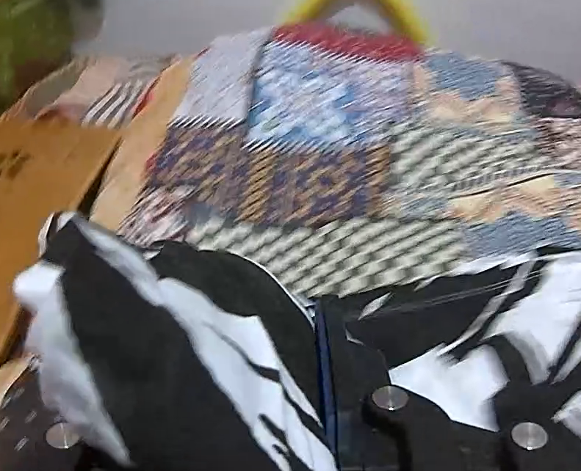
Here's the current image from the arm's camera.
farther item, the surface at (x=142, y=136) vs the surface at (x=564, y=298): surface at (x=142, y=136)
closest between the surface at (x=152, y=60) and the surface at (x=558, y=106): surface at (x=558, y=106)
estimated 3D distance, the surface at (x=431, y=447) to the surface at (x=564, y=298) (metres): 0.278
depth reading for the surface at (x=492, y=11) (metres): 1.225
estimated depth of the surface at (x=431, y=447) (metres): 0.068
